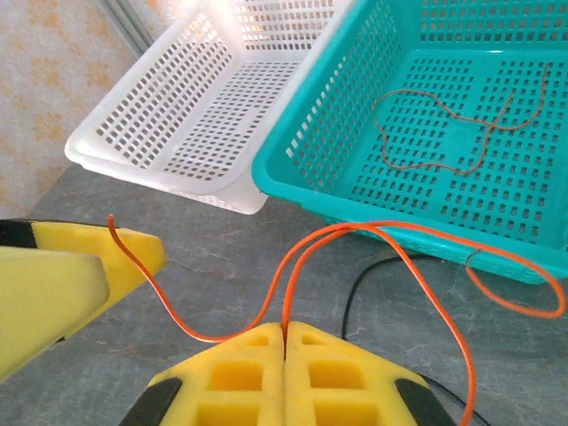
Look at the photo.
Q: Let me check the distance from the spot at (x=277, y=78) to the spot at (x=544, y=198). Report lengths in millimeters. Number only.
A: 371
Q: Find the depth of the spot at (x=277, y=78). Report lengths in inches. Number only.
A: 20.2
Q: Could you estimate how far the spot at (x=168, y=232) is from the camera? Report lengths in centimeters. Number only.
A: 42.1
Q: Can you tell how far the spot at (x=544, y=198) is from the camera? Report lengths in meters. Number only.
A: 0.298
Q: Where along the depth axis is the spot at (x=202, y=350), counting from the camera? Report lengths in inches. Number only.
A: 12.8
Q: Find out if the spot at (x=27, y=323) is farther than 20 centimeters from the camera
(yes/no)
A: No.
